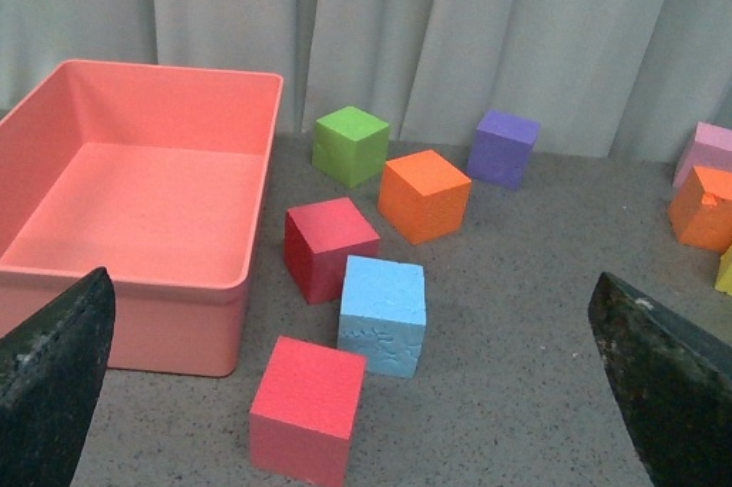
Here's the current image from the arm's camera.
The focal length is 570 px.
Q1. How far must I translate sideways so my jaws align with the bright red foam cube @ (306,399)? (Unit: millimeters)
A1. left 3

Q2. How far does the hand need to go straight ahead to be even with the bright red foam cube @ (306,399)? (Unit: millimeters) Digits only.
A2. 148

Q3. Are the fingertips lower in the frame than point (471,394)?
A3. no

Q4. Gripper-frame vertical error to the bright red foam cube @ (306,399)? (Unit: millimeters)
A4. down 210

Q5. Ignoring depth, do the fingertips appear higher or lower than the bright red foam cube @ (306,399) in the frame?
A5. higher

